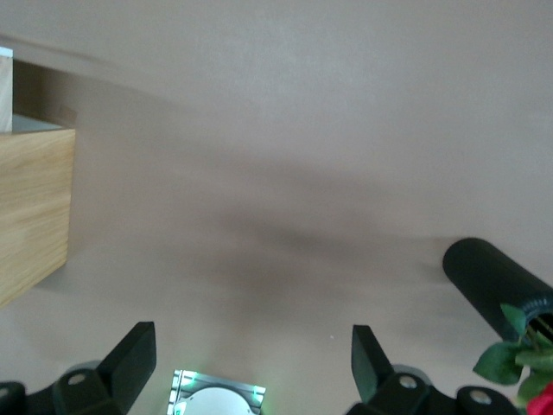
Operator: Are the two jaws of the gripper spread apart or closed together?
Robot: The jaws are spread apart.
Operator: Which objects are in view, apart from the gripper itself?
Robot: A tan box, a black cylinder, a red flower with green leaves, and a white rounded object with a greenish frame
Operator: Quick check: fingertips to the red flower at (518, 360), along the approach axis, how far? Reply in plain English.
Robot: Around 172 mm to go.
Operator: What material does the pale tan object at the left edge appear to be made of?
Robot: Light-coloured wood
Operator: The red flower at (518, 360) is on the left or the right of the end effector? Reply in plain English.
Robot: The red flower at (518, 360)? right.
